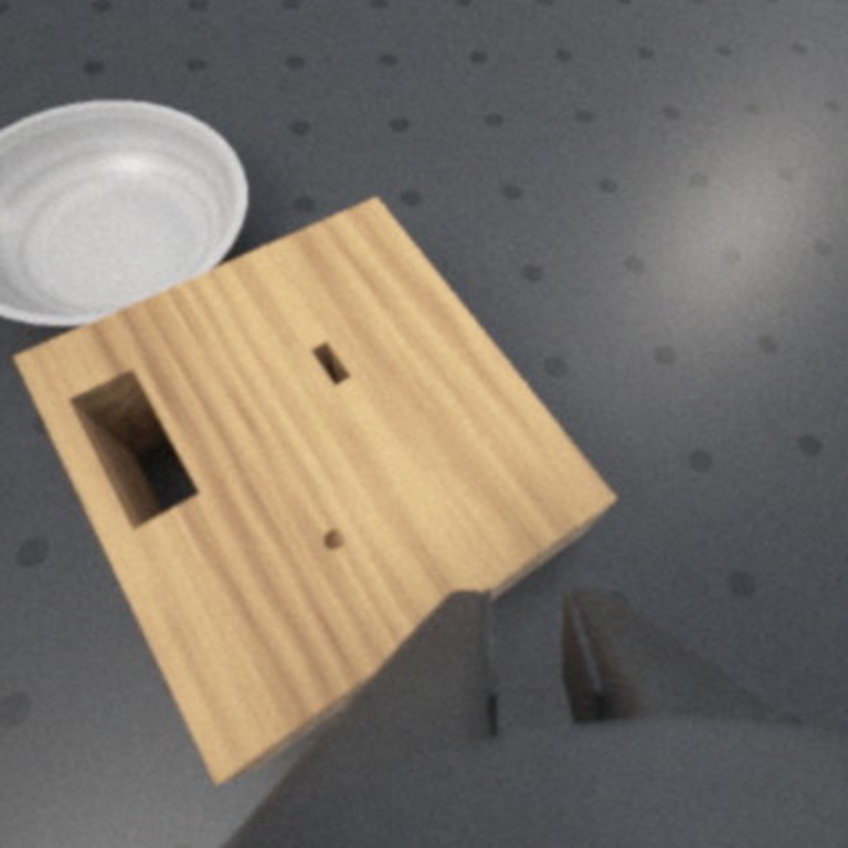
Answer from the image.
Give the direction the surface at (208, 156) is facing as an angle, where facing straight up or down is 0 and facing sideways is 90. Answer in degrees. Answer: 57
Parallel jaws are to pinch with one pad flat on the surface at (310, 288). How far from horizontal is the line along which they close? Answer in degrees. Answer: 90
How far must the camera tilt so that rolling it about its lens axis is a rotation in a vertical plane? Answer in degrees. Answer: 66
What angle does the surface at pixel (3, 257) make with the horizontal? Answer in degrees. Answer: 43
